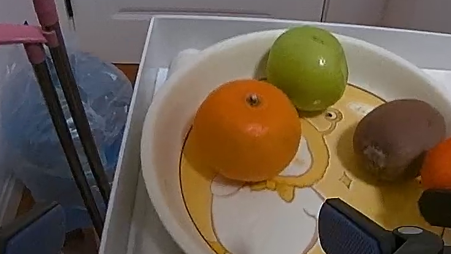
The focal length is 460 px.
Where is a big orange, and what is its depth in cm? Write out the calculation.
Location: (247, 127)
Endpoints: (199, 107), (295, 154)
Size in pixels = √((295 - 199)² + (154 - 107)²) = 107 px
True size ≈ 5.7 cm
Distance = focal length × true size / size in pixels = 460 × 5.7 / 107 = 24.5 cm
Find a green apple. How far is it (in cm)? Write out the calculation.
Location: (305, 61)
Endpoints: (278, 37), (341, 95)
Size in pixels = √((341 - 278)² + (95 - 37)²) = 86 px
True size ≈ 5.3 cm
Distance = focal length × true size / size in pixels = 460 × 5.3 / 86 = 28.3 cm
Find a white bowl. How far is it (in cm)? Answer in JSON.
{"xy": [377, 72], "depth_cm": 29.8}
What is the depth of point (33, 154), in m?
0.864
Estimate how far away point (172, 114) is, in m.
0.260
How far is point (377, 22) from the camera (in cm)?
131.4
